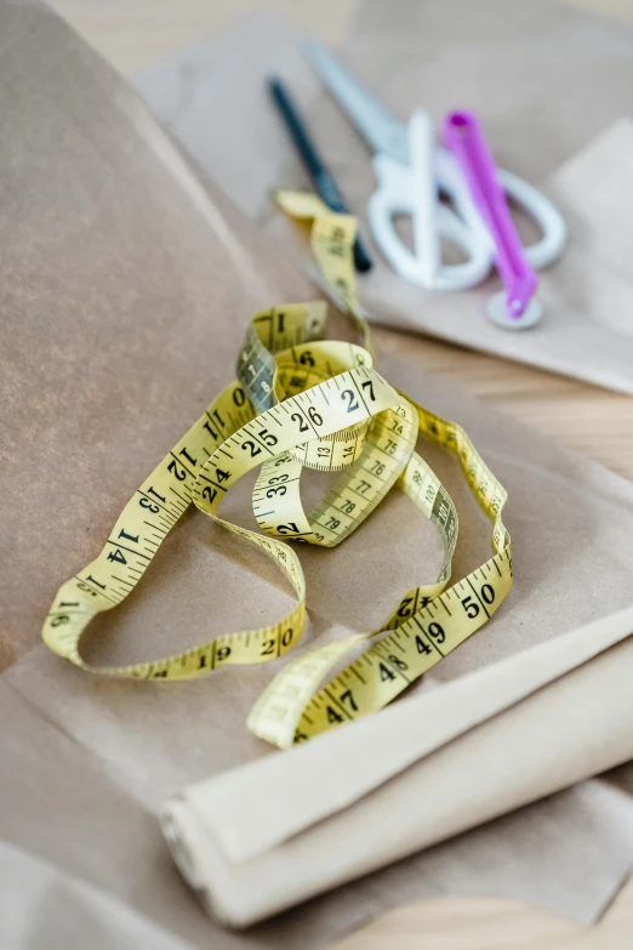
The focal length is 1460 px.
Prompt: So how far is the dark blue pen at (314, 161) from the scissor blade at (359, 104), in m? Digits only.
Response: 0.056

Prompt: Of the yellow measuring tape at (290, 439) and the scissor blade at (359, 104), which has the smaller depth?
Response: yellow measuring tape

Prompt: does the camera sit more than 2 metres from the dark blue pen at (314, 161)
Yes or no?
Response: no

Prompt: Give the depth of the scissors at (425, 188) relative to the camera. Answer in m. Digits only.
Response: 0.820

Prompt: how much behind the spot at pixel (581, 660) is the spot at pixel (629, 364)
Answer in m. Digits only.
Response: 0.149

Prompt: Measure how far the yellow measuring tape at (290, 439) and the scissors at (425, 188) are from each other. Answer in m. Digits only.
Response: 0.209

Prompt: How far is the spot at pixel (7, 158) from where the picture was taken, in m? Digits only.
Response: 0.721

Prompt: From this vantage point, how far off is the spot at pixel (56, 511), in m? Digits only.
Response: 0.666

